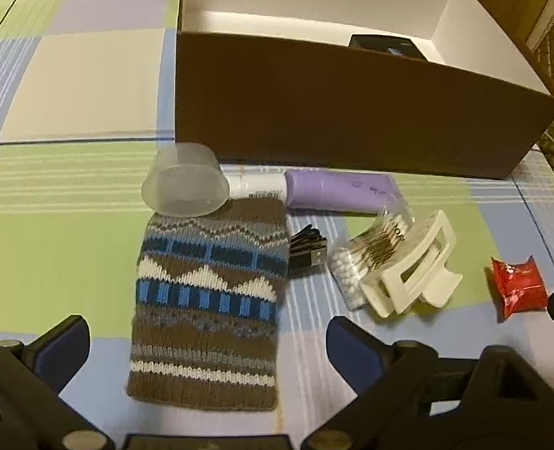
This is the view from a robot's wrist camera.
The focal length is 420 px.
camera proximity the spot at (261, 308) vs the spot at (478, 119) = the spot at (261, 308)
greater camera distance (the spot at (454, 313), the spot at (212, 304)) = the spot at (454, 313)
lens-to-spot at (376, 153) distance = 0.35 m
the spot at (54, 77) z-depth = 0.36 m
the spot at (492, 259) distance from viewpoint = 0.31 m
